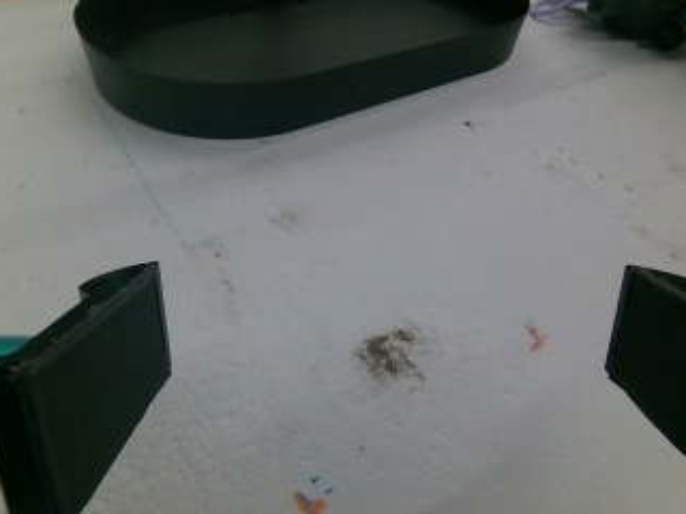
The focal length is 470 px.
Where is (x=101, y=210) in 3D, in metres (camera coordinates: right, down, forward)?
(-0.096, -0.018, 0.184)

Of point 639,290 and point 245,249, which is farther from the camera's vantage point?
point 245,249

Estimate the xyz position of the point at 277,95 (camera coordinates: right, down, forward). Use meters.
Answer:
(-0.030, -0.076, 0.216)

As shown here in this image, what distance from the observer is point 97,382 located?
67 mm

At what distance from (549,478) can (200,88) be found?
0.20 m

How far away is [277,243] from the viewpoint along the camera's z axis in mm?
183

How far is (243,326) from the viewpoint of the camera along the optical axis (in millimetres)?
157

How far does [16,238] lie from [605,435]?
216mm

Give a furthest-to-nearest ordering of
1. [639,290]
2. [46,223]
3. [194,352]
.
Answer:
[46,223] > [194,352] > [639,290]

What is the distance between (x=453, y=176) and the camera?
226mm

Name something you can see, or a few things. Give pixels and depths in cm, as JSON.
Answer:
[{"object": "black oval tray", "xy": [294, 97], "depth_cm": 22.2}]

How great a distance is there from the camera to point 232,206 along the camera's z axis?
19.4 cm

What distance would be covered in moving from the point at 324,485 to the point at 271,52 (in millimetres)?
248

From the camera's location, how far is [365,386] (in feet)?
0.49

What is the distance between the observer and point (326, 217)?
0.20 metres

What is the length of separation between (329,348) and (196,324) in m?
0.04

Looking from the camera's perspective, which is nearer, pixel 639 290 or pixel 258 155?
pixel 639 290

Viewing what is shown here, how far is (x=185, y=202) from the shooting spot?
0.19 meters
